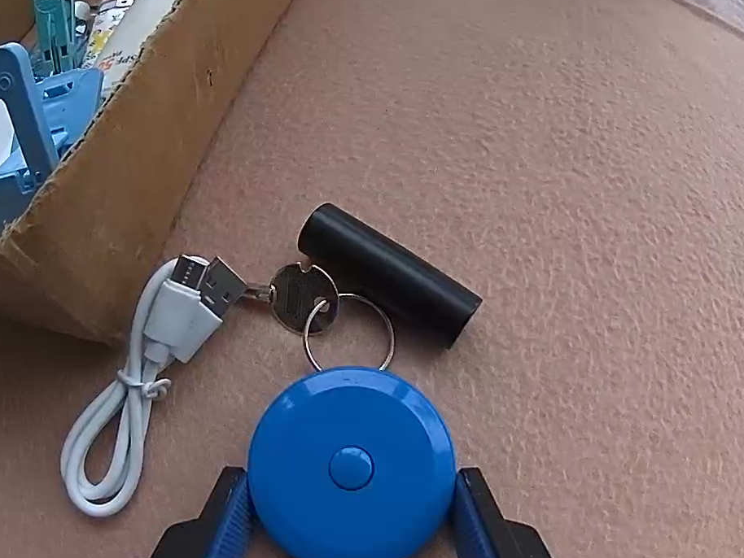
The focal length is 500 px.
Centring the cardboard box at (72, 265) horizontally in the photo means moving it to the right.
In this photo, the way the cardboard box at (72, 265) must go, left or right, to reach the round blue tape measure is right.
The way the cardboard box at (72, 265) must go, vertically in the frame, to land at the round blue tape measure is down.
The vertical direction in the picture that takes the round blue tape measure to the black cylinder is up.
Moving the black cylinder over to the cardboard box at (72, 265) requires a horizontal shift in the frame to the left.
